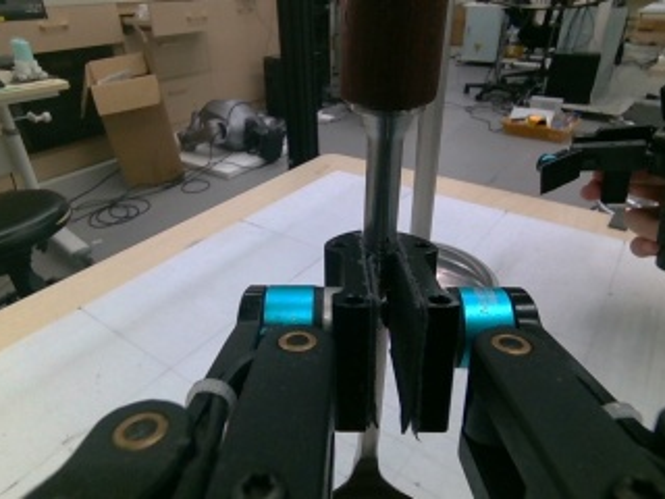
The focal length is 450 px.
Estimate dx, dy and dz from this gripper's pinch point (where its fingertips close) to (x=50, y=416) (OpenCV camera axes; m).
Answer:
(-0.199, 0.105, 0.188)

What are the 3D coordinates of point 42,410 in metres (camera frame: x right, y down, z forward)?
(-0.198, 0.110, 0.306)

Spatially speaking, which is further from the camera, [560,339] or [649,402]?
[560,339]

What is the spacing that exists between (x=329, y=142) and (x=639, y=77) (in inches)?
106.43

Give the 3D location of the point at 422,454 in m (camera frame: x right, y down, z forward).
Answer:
(0.055, 0.124, 0.272)

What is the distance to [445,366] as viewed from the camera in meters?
0.079

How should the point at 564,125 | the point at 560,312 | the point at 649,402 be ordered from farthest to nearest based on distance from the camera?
the point at 564,125
the point at 560,312
the point at 649,402

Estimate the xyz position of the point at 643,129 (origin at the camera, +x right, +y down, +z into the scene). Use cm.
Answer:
(22.9, -8.8, 32.9)

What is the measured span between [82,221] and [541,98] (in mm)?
2754

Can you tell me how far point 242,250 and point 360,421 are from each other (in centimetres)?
41.4

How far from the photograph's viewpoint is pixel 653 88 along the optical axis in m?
3.492

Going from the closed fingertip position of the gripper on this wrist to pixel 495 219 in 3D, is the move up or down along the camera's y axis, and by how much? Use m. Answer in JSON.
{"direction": "up", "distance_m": 0.043}

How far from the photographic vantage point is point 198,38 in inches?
110.36

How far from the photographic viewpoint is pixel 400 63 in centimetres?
8.1

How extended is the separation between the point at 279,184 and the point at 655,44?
182.21 inches

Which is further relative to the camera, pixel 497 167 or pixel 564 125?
pixel 564 125

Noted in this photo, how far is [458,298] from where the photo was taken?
0.276ft

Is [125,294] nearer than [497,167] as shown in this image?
Yes

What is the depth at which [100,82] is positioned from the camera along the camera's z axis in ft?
7.163

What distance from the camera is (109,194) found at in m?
2.213

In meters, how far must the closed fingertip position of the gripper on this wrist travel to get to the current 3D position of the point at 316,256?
0.355

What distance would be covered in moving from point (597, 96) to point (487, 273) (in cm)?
349.5

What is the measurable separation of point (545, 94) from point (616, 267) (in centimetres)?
318.4

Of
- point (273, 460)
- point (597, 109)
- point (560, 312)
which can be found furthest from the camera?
point (597, 109)

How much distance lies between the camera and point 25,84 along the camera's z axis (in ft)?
4.408

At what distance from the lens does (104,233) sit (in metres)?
1.865

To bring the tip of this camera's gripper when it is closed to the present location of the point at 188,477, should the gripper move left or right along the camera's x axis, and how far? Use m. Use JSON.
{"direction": "left", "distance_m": 0.027}
